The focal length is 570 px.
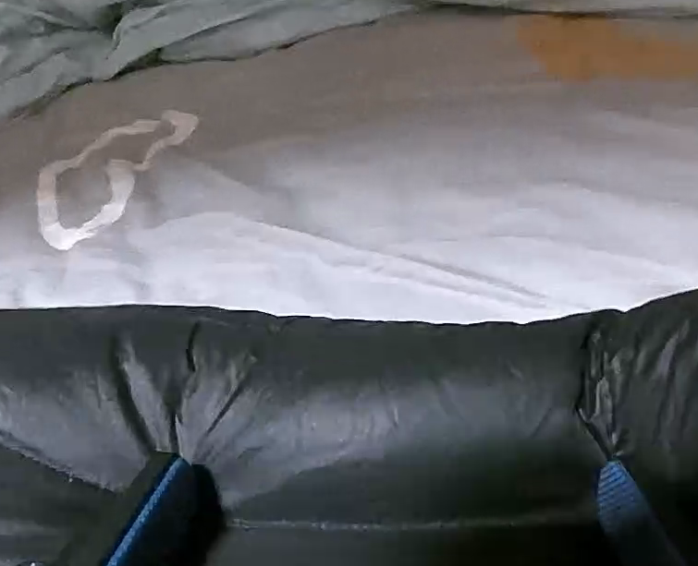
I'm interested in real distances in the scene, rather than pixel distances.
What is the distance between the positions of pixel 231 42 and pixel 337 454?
0.367 meters

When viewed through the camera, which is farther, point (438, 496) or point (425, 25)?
point (425, 25)

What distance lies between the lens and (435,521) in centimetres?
11.4

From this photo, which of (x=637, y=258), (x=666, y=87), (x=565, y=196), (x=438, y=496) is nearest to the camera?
(x=438, y=496)

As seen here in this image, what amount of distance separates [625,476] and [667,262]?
112mm

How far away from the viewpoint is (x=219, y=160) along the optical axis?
11.73 inches

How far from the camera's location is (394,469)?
0.114 meters

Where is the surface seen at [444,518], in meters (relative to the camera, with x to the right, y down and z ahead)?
(0.020, 0.050, 0.113)

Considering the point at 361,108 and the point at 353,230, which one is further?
the point at 361,108

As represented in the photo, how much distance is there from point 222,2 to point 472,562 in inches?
16.13

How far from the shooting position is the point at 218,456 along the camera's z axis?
4.71 inches

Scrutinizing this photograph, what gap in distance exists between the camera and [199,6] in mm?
392

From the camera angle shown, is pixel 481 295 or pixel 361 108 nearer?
pixel 481 295

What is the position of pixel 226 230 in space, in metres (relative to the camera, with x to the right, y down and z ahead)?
(-0.055, -0.024, 0.251)

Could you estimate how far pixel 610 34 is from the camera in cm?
31.0

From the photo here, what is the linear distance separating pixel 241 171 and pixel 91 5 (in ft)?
0.897

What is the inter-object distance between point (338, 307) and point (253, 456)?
3.61 inches

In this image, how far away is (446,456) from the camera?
0.371 feet

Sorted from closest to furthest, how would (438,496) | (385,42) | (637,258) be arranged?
(438,496)
(637,258)
(385,42)

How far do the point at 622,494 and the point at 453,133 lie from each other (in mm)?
202

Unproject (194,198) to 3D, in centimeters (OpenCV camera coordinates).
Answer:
(-7.7, -4.2, 27.6)

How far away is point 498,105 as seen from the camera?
0.904 ft

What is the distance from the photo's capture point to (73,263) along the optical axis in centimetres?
26.6
